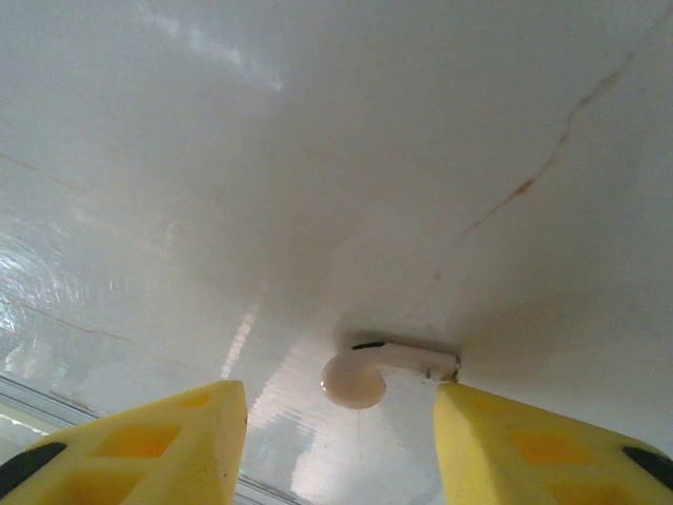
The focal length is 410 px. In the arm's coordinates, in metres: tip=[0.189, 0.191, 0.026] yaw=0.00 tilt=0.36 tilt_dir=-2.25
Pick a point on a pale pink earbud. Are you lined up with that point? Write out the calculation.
Pale pink earbud: pixel (363, 374)
Spot straight below the gripper: (347, 373)
Gap right in the image: about 0.004 m
Gap up in the image: about 0.001 m
Image right, in the arm's axes = (cos(yaw), sin(yaw)) = (cos(0.00), sin(0.00)) = (1.000, 0.000)
Image up, in the arm's axes = (-sin(yaw), cos(yaw)) = (0.000, 1.000)
Move = gap right * image right + gap up * image up = 0.004 * (1.000, 0.000) + 0.001 * (0.000, 1.000) = (0.004, 0.001) m
New position = tip + move = (0.189, 0.191) + (0.004, 0.001) = (0.193, 0.192) m
Distance to move = sqrt(0.004^2 + 0.001^2) = 0.004 m
Lined up (within 0.02 m)? 0.004 < 0.02, so yes
